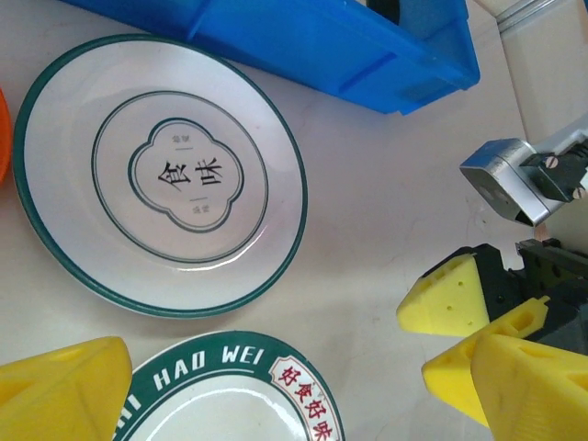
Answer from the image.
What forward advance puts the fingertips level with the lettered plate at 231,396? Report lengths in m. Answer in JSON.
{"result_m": 0.083}
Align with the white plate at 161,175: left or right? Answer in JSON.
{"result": "left"}
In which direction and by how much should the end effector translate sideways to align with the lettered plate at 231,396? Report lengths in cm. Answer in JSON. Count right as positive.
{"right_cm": -4.1}
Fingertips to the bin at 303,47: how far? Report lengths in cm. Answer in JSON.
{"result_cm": 24.3}
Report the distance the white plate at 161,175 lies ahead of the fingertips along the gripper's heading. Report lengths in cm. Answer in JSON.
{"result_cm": 14.4}
